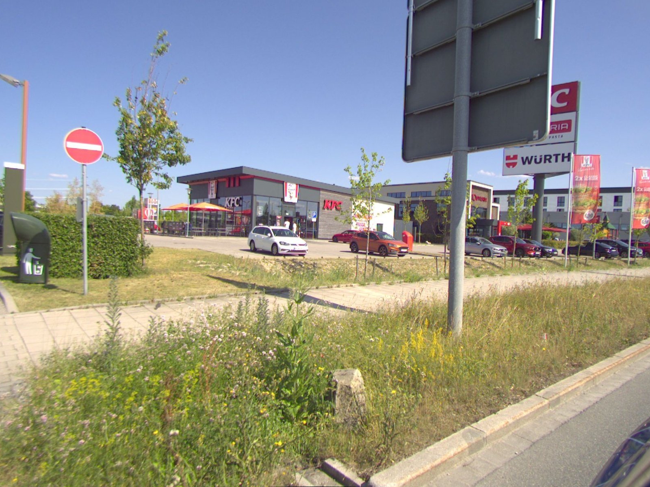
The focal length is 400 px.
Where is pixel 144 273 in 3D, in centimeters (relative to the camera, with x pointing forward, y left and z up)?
(1030, 466, -75)

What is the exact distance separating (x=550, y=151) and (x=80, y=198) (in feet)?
265

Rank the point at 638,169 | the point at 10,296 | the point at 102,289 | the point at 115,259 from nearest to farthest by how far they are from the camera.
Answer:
the point at 10,296 < the point at 102,289 < the point at 115,259 < the point at 638,169

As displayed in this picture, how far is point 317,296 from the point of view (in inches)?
330

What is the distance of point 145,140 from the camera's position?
34.0ft

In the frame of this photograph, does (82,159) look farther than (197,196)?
No

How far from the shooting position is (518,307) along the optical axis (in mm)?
7950

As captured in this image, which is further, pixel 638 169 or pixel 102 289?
pixel 638 169

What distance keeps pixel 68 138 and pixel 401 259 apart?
1862 cm

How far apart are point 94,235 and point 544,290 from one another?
35.3 feet

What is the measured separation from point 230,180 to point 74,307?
3700 centimetres

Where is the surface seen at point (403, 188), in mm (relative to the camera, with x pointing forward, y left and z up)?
(71316, -13746, 9429)

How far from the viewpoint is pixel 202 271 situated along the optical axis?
37.1 ft

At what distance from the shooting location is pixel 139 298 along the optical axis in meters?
6.99

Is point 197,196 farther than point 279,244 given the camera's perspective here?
Yes

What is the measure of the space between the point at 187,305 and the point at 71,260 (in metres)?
4.25

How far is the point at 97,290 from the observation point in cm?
763

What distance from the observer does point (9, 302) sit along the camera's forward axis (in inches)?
246

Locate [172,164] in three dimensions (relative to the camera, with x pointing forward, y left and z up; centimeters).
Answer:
(1068, 409, 203)

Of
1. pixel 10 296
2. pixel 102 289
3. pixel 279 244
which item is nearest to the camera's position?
pixel 10 296

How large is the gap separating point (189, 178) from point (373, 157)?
34455mm

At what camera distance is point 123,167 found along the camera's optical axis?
1035 centimetres

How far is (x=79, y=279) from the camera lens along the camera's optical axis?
9125 millimetres
